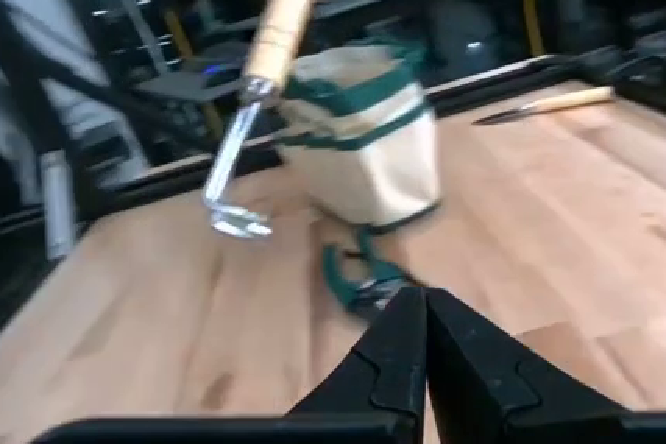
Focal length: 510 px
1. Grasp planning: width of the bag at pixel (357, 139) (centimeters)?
15.5 centimeters
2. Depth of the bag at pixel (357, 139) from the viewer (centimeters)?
41.8 centimeters
